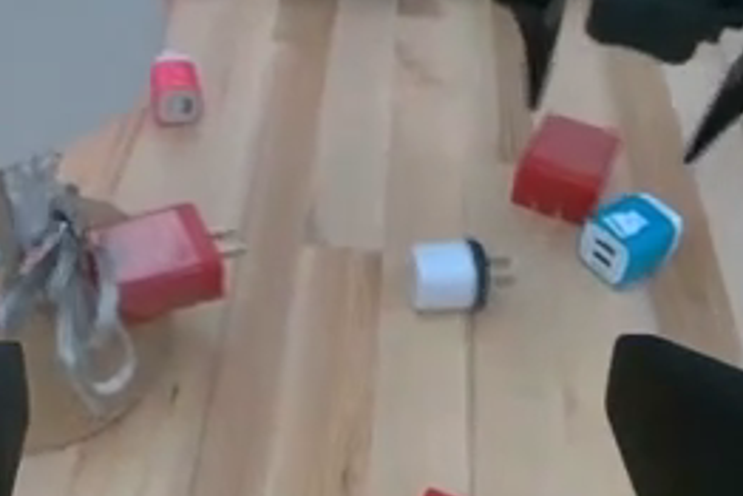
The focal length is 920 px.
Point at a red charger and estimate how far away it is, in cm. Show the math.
Position in the image: (565, 165)
Edge pixels: (549, 213), (578, 124)
Apparent size = sqrt((578 - 549)**2 + (213 - 124)**2) = 94 px
True size ~ 5.6 cm
Depth = focal length * true size / apparent size = 920 * 5.6 / 94 = 54.8 cm
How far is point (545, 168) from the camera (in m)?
0.514
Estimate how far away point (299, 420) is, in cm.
43.3
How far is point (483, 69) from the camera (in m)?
0.629
